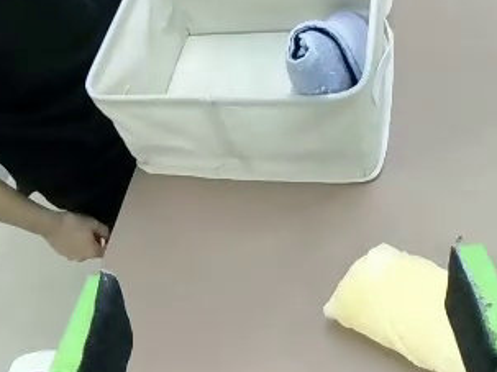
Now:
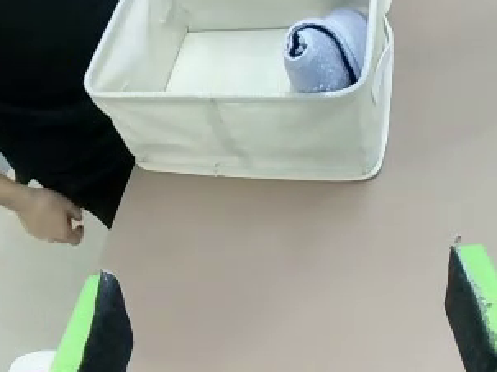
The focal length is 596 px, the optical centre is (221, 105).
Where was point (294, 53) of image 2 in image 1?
[296, 55]
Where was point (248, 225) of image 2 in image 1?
[250, 227]
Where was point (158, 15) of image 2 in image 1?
[159, 18]
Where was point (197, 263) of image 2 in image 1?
[199, 265]
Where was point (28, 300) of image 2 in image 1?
[30, 303]
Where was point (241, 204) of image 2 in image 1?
[243, 206]
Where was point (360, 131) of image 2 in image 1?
[360, 133]
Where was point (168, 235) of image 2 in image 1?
[169, 237]
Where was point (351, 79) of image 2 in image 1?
[352, 81]
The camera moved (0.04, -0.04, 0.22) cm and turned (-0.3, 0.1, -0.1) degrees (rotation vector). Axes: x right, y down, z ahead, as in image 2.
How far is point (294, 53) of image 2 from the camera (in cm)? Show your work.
In image 1: (296, 55)
Lens distortion: small
With the camera's turn undone = (296, 55) rotated by (0.3, -0.1, 0.1) degrees = (295, 52)
Shift in x = 295 - 294 = 1 px, too small to triangulate
Depth by eye ≈ 48.1 cm
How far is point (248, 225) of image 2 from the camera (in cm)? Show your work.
In image 1: (250, 227)
Lens distortion: small
With the camera's turn undone = (250, 227) rotated by (0.3, -0.1, 0.1) degrees = (249, 224)
Shift in x = 249 - 248 = 1 px, too small to triangulate
Depth by eye ≈ 59.7 cm
